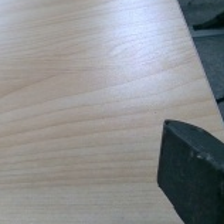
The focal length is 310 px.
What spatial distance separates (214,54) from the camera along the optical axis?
1.282 meters

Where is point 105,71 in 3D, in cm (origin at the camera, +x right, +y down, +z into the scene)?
(-0.5, -2.5, 19.8)

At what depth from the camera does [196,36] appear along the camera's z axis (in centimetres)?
137.7

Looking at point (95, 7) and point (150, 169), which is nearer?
point (150, 169)

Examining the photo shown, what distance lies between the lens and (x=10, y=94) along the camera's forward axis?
19.1cm

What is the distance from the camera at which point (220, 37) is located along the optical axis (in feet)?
4.438

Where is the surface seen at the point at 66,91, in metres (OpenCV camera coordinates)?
(-0.029, -0.013, 0.188)

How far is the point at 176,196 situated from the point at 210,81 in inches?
44.86

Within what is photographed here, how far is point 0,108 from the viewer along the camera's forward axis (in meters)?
0.183

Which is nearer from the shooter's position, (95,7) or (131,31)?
(131,31)

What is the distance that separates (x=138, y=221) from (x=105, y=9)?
17.7 centimetres

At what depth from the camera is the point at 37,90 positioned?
7.55 inches

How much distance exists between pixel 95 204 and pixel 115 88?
0.247ft

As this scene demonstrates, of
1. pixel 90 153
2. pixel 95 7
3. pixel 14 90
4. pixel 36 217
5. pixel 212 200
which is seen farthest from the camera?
pixel 95 7

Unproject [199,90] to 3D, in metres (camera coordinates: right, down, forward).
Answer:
(0.046, -0.012, 0.180)

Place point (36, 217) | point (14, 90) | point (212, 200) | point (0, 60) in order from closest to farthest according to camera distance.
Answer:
point (212, 200) < point (36, 217) < point (14, 90) < point (0, 60)

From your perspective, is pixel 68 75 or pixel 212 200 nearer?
pixel 212 200

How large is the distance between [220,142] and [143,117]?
7.9 cm

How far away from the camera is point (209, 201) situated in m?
0.080

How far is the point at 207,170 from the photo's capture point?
81mm

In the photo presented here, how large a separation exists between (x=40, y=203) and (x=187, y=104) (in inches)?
3.64

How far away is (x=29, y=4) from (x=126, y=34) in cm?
10.8

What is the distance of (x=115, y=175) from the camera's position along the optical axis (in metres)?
0.146
